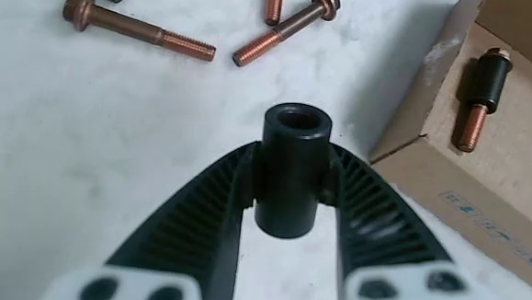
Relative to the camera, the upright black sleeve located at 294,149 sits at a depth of 11 centimetres.
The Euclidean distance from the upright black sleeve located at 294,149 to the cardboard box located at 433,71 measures 13 centimetres.
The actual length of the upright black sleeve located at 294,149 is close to 4 centimetres.
